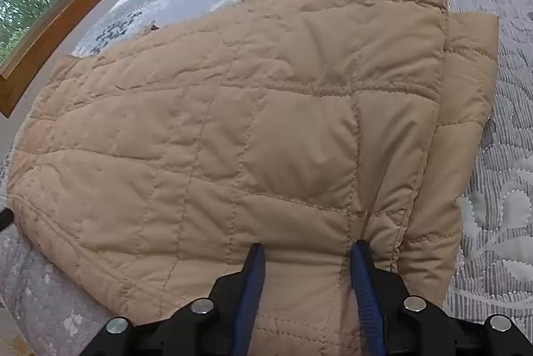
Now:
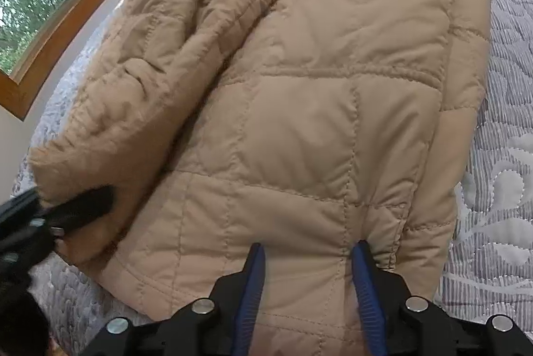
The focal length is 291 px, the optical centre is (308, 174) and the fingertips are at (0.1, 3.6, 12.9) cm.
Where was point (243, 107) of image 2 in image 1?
[249, 117]
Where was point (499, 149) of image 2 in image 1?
[507, 170]
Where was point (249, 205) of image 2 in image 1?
[254, 213]
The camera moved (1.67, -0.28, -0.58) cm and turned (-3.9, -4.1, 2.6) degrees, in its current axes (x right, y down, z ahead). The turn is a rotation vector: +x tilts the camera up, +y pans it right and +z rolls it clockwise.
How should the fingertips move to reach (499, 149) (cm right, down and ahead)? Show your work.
Same point in image 1: (507, 170)
Lens distortion: too large to triangulate
Estimated depth ~ 12.9 cm
Right of the camera ~ 10.0 cm
Down from the camera ~ -1.3 cm
Offset = (right, down, depth) - fingertips = (10.0, -1.3, 12.9) - (0.1, 3.6, 12.9) = (9.9, -4.9, 0.0) cm
Between the fingers? no
